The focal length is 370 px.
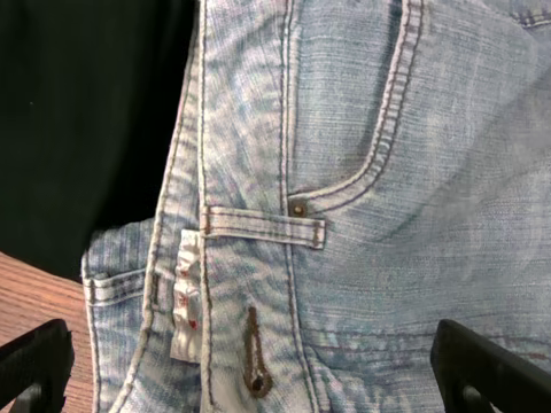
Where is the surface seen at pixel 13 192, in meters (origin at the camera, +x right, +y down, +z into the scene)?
(-0.107, -0.006, 0.146)

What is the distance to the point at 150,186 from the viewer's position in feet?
0.559

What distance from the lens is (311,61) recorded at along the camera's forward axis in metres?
0.159

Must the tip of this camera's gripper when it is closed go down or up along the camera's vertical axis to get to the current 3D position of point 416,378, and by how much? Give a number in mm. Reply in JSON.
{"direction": "down", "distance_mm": 47}

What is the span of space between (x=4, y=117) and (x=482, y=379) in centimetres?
18.4

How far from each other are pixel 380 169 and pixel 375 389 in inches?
3.97

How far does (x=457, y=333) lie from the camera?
0.088 meters

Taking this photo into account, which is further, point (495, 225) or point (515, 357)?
point (495, 225)

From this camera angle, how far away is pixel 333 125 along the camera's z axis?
0.530 ft

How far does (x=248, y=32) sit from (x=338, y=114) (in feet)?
0.166

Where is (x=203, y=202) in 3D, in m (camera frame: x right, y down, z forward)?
(-0.028, -0.002, 0.145)

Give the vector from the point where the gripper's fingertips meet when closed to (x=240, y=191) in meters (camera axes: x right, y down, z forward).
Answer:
(-0.008, -0.040, 0.053)

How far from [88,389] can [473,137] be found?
0.222 m

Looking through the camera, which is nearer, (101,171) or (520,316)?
(101,171)

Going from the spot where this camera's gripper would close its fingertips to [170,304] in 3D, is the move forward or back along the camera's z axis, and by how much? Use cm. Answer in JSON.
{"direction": "forward", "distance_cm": 4.6}

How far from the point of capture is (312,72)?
15.9cm

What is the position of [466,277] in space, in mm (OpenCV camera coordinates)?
(94, 35, 188)

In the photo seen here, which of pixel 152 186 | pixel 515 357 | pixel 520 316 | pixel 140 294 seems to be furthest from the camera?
pixel 520 316

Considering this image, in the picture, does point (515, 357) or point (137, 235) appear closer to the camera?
point (515, 357)

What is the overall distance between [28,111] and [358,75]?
14.1 centimetres

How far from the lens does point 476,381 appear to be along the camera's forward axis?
7.9 centimetres

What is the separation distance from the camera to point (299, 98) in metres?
0.158

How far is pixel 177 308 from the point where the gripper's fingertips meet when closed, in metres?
0.056

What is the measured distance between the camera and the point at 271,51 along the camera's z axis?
0.156 meters

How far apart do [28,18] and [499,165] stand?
23.4cm

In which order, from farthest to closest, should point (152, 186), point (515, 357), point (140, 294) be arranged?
point (152, 186) → point (140, 294) → point (515, 357)

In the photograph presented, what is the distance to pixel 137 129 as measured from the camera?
153 millimetres
